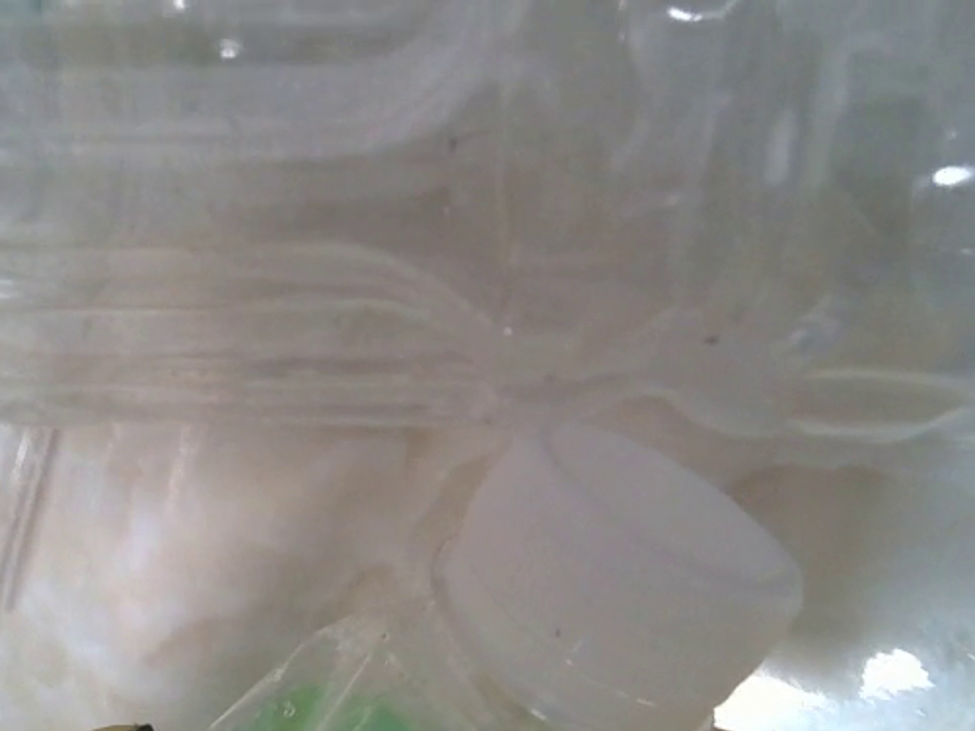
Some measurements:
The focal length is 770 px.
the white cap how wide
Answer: 4.2 centimeters
